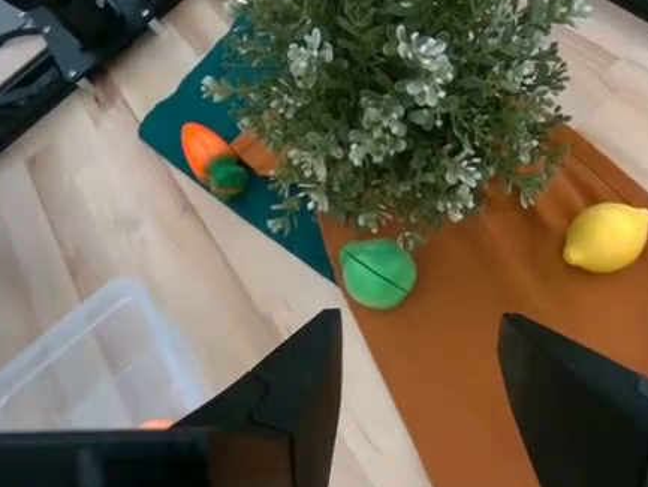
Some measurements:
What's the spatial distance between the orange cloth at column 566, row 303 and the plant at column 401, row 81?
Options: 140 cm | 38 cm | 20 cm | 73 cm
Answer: 20 cm
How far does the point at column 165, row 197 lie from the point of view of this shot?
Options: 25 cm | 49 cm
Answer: 49 cm
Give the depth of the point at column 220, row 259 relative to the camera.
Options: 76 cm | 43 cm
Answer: 43 cm
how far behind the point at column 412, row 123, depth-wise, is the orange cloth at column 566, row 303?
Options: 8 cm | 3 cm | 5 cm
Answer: 8 cm
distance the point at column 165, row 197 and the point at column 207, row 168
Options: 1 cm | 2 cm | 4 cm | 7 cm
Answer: 7 cm
